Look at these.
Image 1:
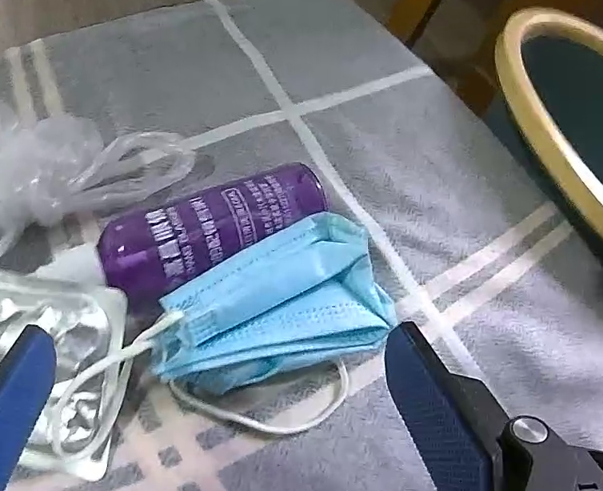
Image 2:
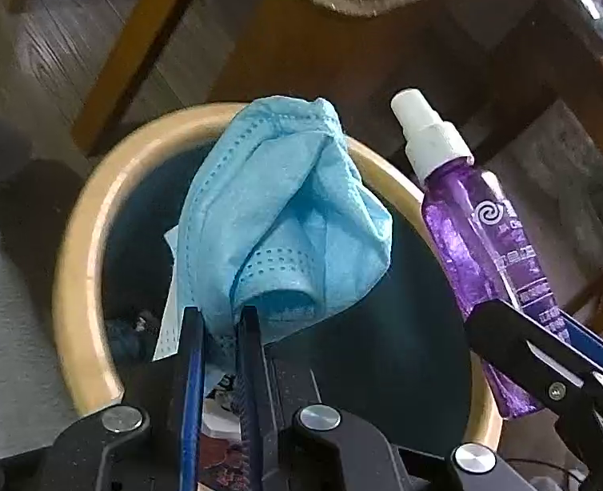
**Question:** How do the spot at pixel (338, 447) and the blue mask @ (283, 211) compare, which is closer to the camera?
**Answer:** In this photo, of the spot at pixel (338, 447) and the blue mask @ (283, 211), the one closer to the camera is the spot at pixel (338, 447).

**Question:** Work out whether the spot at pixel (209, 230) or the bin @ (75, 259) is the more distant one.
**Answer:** Of the pair the spot at pixel (209, 230) and the bin @ (75, 259), the one farther out is the bin @ (75, 259).

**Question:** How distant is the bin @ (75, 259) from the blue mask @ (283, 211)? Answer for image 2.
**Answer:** The direct distance between the blue mask @ (283, 211) and the bin @ (75, 259) works out to 4.2 in.

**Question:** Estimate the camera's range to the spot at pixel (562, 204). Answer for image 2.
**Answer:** The spot at pixel (562, 204) sits 47.0 in from the camera.

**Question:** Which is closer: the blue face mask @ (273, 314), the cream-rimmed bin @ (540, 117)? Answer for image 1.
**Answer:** Weighing the blue face mask @ (273, 314) against the cream-rimmed bin @ (540, 117) for camera distance, the nearer is the blue face mask.

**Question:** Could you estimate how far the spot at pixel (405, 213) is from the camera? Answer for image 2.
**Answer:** The distance between the lens and the spot at pixel (405, 213) is 13.0 in.

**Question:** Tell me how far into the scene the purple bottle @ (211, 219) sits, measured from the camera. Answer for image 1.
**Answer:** The estimated depth of the purple bottle @ (211, 219) from the camera is 6.8 in.

